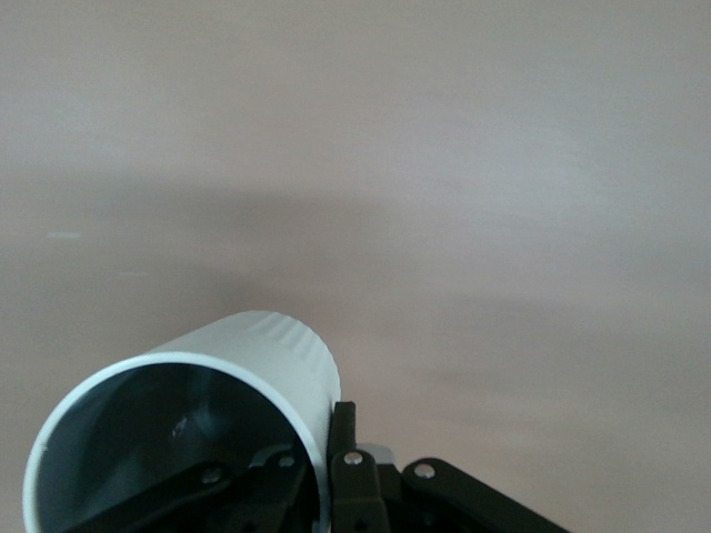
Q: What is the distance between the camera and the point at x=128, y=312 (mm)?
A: 375
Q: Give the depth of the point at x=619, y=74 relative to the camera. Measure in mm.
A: 322
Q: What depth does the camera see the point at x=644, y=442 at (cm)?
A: 37.7
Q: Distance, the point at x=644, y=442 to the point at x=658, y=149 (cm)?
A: 25.2
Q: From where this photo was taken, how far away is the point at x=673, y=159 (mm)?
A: 331
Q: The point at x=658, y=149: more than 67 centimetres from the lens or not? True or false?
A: False
